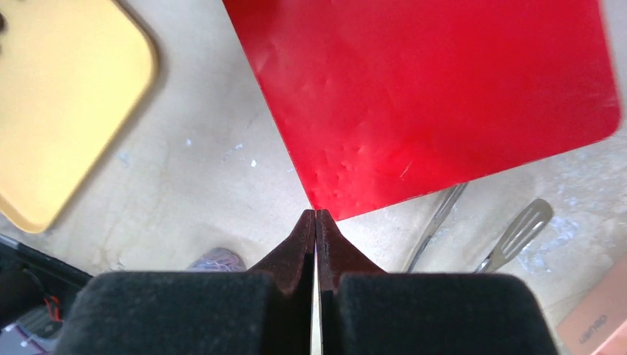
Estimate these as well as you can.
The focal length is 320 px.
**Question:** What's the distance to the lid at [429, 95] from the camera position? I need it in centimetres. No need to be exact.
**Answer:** 20

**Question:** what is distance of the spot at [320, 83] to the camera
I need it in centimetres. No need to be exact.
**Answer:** 21

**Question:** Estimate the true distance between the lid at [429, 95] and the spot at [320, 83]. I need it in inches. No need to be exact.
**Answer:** 3

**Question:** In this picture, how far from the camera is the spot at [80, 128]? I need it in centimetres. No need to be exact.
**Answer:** 34

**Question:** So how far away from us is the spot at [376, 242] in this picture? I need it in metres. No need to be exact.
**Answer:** 0.31

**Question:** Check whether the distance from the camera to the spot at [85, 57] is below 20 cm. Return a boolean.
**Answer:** False

